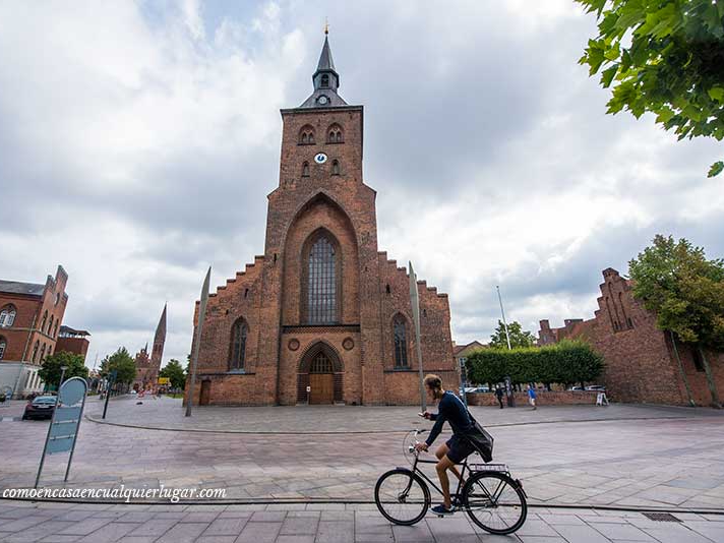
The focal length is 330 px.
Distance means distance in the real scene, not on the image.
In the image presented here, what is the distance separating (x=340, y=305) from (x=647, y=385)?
2219 centimetres

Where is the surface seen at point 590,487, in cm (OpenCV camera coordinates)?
(357, 341, 549)

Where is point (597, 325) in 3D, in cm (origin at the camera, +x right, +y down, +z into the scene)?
(2004, 464, 2986)

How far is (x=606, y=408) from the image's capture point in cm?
2185

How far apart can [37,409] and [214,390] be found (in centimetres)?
927

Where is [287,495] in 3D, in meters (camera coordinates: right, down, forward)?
(-1.12, 3.29, 4.86)

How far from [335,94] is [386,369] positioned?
27543mm

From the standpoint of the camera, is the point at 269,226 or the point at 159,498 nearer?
the point at 159,498

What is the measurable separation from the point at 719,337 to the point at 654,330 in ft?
9.71

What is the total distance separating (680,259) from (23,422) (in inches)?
1491

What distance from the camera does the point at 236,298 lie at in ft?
83.3

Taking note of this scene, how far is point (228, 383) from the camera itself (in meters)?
22.9

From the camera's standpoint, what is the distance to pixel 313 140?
30709 millimetres

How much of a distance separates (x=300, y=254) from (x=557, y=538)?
25.0 meters

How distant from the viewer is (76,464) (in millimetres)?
6667

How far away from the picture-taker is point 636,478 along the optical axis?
240 inches

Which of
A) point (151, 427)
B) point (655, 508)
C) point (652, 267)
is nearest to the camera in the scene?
point (655, 508)

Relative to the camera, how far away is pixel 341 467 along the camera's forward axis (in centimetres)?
672

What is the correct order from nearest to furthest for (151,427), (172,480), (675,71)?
(675,71) < (172,480) < (151,427)

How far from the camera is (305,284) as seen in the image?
88.8 feet

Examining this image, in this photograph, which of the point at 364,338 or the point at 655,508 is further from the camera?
the point at 364,338

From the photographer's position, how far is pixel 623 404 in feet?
82.1

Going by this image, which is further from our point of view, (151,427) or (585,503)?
(151,427)
